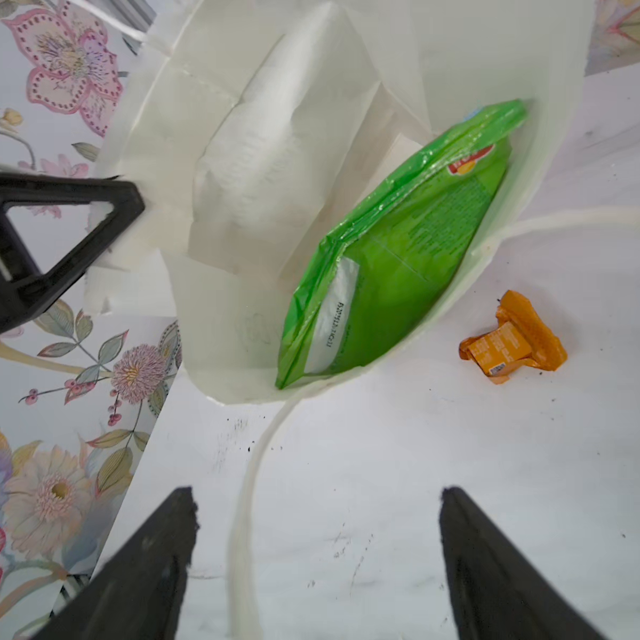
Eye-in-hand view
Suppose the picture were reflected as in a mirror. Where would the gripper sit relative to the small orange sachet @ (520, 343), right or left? Right
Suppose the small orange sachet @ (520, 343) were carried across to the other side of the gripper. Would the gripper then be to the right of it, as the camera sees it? Yes
